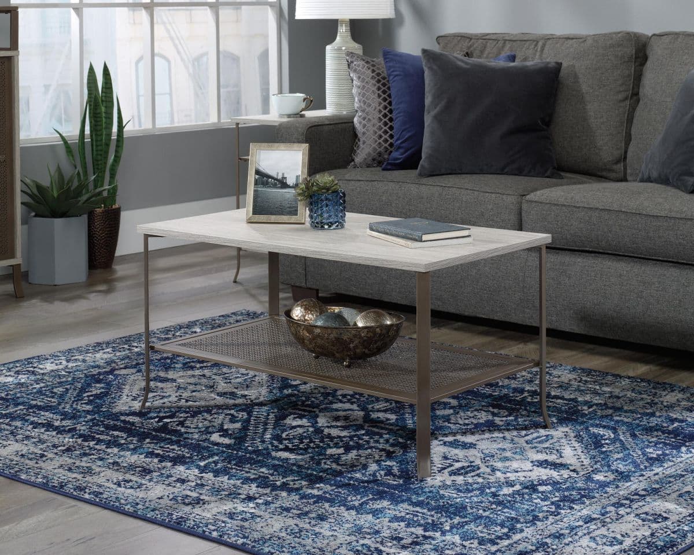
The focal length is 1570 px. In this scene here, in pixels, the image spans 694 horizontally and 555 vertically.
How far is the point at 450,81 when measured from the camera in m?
5.39

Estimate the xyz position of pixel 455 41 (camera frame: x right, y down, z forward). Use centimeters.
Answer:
(43, -93, 620)

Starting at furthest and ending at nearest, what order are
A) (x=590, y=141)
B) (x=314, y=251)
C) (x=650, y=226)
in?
(x=590, y=141) → (x=650, y=226) → (x=314, y=251)

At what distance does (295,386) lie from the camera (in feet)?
13.8

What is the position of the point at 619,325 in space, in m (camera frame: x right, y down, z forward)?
(0.79, 0.14, 4.55)

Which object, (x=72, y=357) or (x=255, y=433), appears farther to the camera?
(x=72, y=357)

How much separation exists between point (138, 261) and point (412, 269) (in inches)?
151

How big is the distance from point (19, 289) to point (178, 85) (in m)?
1.84

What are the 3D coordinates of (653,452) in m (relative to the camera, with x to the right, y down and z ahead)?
(0.67, 0.39, 3.45)

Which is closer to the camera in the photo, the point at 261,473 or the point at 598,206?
the point at 261,473

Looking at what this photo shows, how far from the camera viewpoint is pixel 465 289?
16.4 ft

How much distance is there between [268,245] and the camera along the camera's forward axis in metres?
3.52

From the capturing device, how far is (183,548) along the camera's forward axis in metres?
2.78

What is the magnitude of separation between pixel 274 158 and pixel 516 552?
156 centimetres

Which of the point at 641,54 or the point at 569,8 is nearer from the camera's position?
the point at 641,54

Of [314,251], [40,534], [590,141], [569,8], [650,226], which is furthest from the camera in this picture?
[569,8]

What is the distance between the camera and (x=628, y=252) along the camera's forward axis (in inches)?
177

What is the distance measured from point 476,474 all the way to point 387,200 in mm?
2091

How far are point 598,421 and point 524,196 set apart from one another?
1.26m

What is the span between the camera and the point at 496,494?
3100mm

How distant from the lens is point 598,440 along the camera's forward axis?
11.7ft

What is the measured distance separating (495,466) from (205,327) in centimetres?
198

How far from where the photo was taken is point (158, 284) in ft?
20.2
